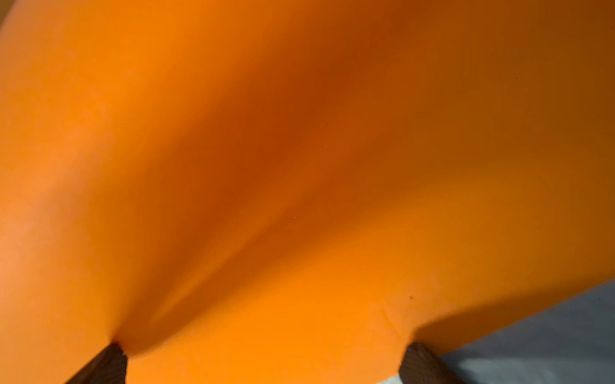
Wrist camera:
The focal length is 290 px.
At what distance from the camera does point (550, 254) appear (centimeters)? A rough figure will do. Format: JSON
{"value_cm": 8}
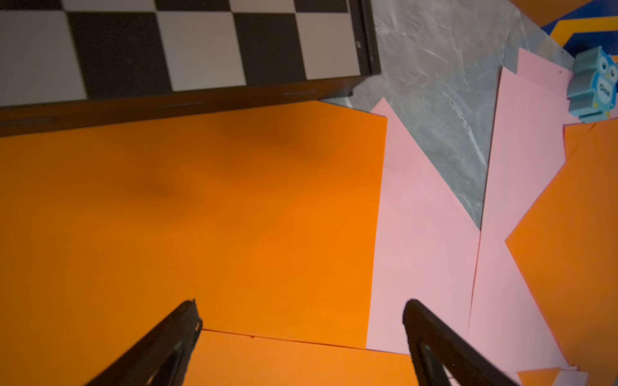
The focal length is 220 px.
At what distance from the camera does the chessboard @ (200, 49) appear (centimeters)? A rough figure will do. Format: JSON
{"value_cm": 11}
